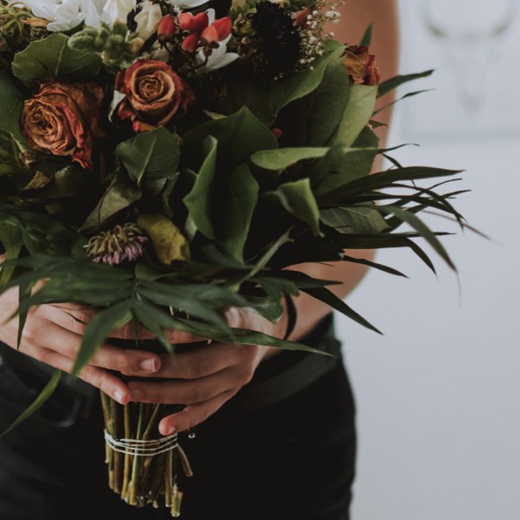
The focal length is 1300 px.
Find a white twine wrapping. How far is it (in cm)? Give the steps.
Position in the image: (143, 444)
Opposite edges: (105, 441), (177, 445)
Apparent size = √((177 − 105)² + (445 − 441)²) = 72 px
True size ≈ 5.6 cm
Distance from the camera = focal length × true size / apparent size = 1300 × 5.6 / 72 = 101.1 cm
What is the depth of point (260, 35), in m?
0.89
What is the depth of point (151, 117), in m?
0.85
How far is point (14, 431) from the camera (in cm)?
118.0
